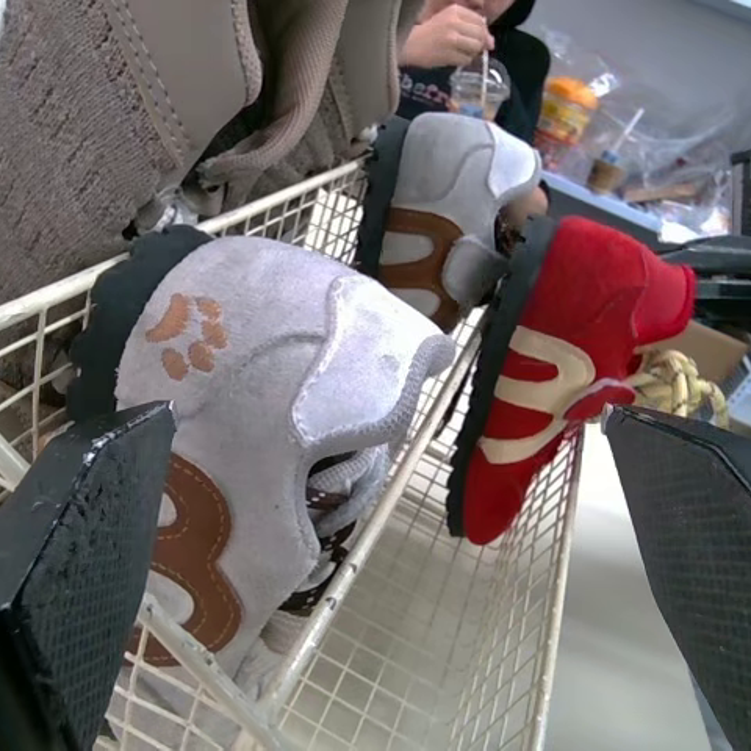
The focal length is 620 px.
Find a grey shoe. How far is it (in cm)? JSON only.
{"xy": [254, 406], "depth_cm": 11.6}
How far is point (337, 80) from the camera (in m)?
0.206
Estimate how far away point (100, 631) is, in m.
0.071
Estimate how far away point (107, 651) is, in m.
0.074
